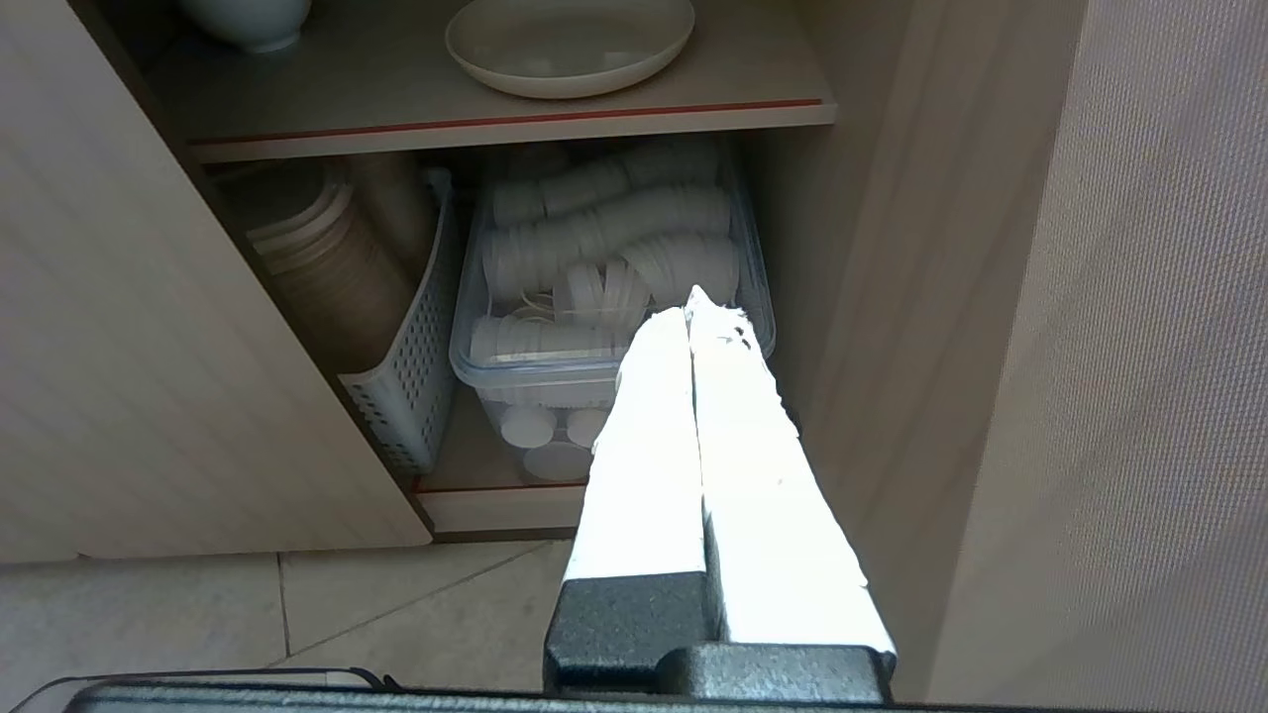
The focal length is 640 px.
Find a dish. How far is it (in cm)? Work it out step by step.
Location: (569, 45)
Edges: (447, 50), (682, 50)
Size in pixels = 682 - 447 = 235 px
Physical size: about 18.9 cm
Distance from the camera = focal length * physical size / size in pixels = 640 * 18.9 / 235 = 51.5 cm
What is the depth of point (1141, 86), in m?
0.20
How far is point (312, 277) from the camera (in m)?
0.59
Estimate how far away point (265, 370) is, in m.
0.49
